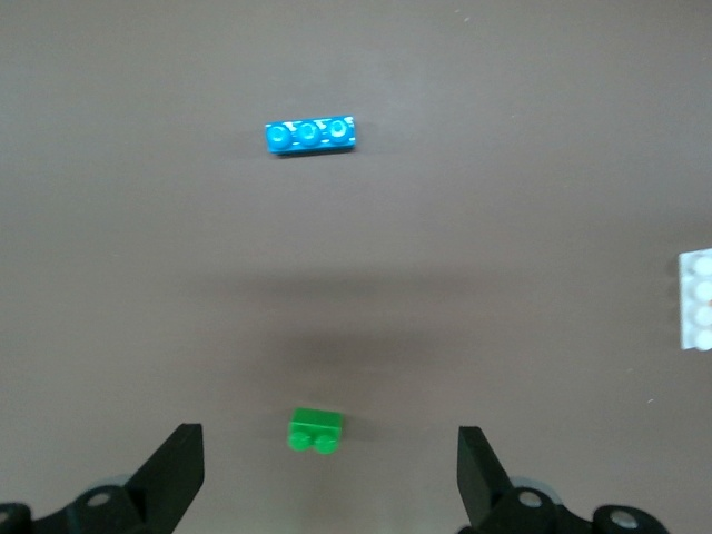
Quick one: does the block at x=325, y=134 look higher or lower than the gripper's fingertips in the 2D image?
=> Higher
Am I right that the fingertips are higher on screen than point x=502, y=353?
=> No
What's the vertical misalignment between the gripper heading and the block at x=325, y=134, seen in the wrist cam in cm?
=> 18.3 cm up
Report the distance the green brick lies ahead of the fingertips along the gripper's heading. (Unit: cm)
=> 36.0 cm
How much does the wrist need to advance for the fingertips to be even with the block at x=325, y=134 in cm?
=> 31.5 cm
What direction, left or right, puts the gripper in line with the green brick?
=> Left
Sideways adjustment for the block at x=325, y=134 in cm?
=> 2.7 cm left
